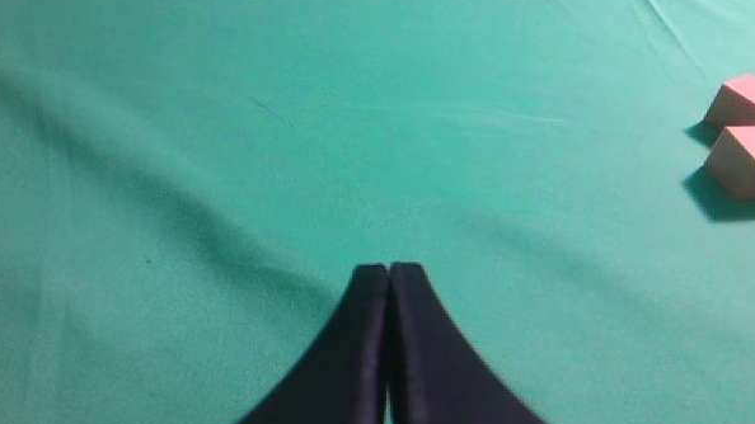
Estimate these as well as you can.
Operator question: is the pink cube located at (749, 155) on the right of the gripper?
yep
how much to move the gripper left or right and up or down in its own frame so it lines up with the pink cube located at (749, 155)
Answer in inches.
Move 7.6 inches right and 2.0 inches down.
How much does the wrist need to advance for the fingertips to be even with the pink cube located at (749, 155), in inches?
Close to 8.3 inches.
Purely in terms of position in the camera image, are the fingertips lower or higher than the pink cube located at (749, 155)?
In the camera image, the fingertips appear lower than the pink cube located at (749, 155).
